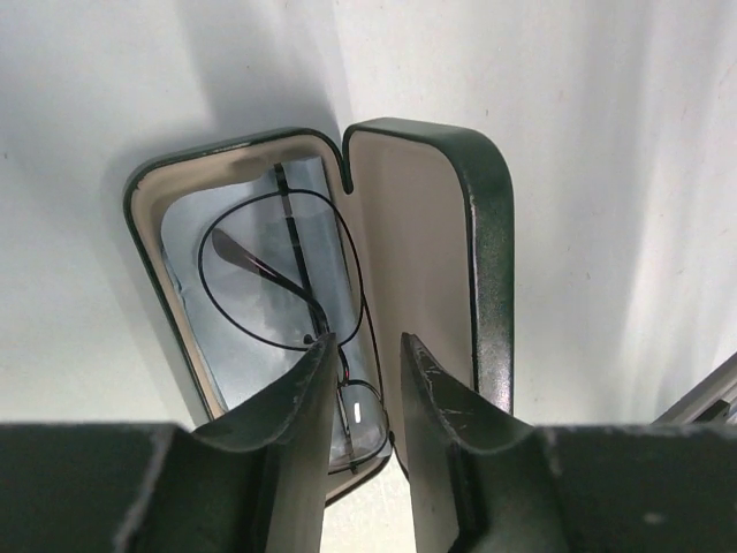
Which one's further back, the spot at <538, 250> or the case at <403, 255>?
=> the spot at <538, 250>
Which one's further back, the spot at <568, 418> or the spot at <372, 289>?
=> the spot at <568, 418>
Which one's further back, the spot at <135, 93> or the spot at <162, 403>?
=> the spot at <162, 403>
